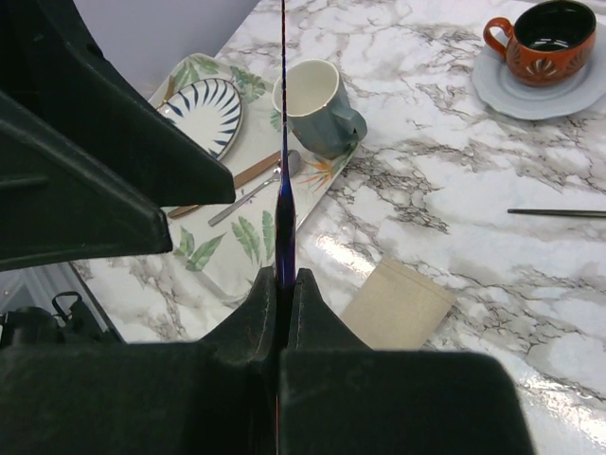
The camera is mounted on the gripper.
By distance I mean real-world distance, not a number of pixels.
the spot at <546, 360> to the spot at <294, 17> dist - 64.3cm
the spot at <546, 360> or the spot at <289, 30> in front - the spot at <546, 360>
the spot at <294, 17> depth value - 66.1cm
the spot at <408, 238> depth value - 43.3cm
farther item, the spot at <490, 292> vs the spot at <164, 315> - the spot at <164, 315>
